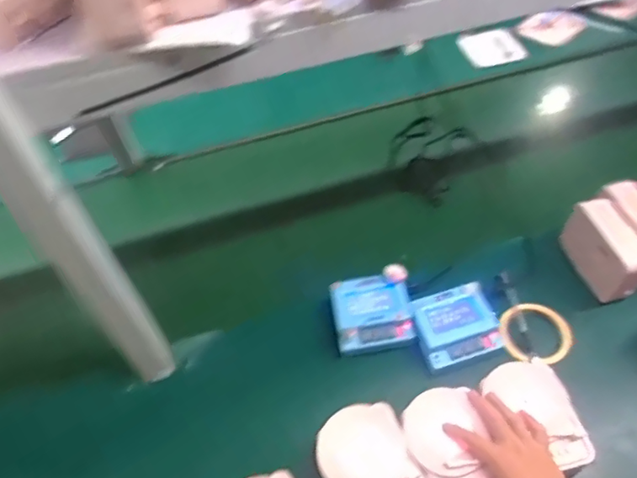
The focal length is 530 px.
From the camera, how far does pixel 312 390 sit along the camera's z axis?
0.878 meters

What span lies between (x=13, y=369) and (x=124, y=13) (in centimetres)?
65.5

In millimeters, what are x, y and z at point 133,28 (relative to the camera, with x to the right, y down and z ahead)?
(-146, -167, 430)

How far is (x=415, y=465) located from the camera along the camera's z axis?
0.606 m

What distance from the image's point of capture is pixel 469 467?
0.595 m

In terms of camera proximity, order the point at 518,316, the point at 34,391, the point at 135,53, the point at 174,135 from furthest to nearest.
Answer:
1. the point at 174,135
2. the point at 34,391
3. the point at 518,316
4. the point at 135,53

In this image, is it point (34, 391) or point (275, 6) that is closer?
point (275, 6)

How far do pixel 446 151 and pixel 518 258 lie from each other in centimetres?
20.9

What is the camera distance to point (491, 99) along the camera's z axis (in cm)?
171.4

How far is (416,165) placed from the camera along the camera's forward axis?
0.905 meters

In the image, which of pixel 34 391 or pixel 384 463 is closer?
pixel 384 463

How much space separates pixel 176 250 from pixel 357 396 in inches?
15.04

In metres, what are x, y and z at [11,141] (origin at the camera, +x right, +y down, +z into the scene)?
(-0.246, -0.078, 0.441)

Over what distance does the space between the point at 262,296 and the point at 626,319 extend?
0.553m

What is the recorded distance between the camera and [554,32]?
1202 mm

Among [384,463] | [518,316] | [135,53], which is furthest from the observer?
[518,316]

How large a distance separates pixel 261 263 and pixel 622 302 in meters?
0.547

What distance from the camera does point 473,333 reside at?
2.372 ft

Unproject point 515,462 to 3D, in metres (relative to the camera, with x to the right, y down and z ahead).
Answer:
(0.218, 0.247, 0.583)

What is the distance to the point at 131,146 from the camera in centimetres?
102.2

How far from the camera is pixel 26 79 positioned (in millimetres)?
429

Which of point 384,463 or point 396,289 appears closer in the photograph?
point 384,463

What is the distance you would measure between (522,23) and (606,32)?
0.187 metres
